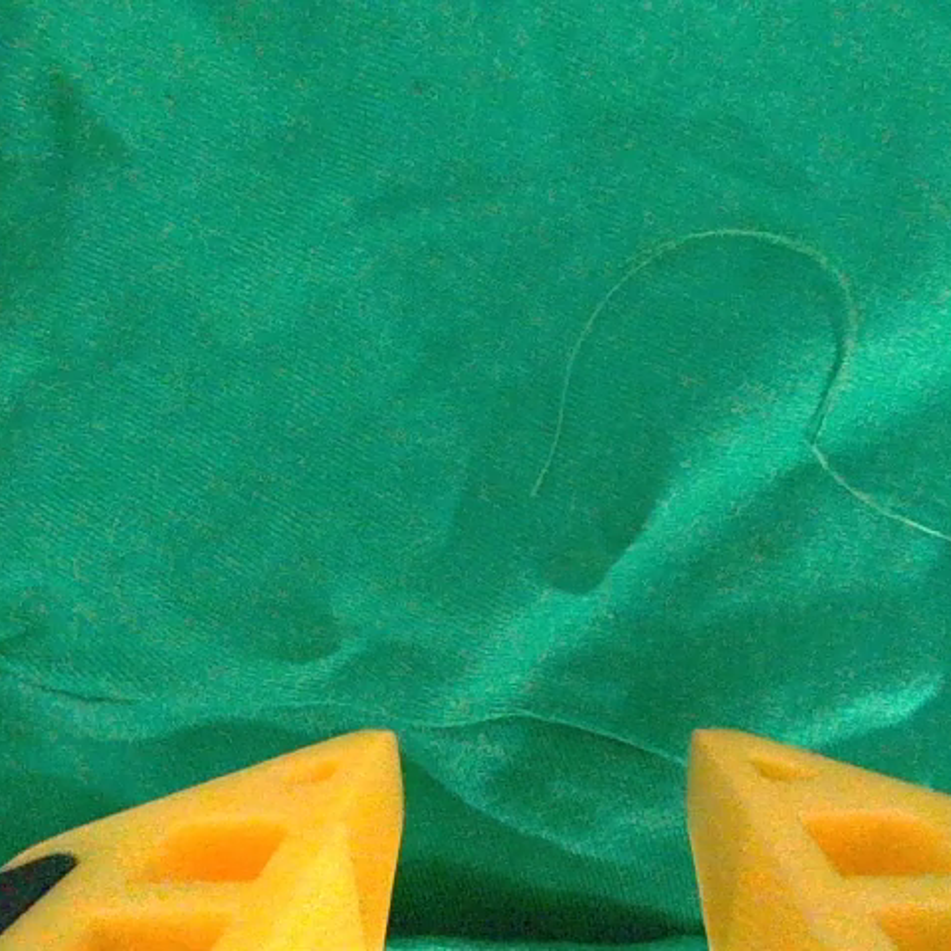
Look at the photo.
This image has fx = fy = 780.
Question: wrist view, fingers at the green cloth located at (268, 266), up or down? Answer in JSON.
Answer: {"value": "up"}

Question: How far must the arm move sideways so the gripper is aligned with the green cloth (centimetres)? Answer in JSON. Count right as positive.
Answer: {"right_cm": -3.5}

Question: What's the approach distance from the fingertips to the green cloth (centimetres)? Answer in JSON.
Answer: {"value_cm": 3.2}

